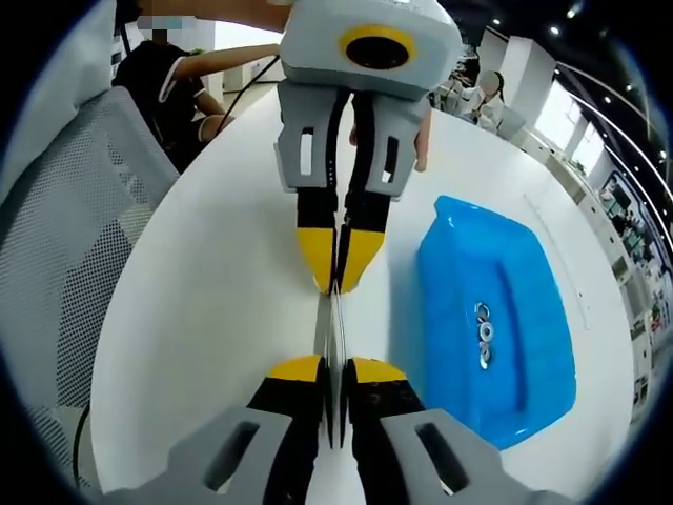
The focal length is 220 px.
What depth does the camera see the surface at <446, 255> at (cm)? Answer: 13.2 centimetres
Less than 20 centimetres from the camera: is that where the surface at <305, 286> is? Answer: Yes
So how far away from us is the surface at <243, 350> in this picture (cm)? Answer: 11.7 centimetres
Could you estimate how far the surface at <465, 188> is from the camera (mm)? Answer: 266 millimetres
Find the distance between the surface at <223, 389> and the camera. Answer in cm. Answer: 10.0 centimetres
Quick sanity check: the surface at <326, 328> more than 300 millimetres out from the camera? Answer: No
